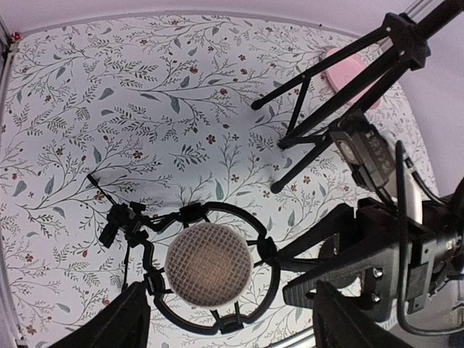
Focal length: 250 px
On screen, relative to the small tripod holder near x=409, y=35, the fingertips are lower.
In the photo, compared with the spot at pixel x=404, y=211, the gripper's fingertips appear lower.
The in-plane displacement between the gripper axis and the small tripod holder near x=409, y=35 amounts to 169 millimeters to the right and 131 millimeters up.
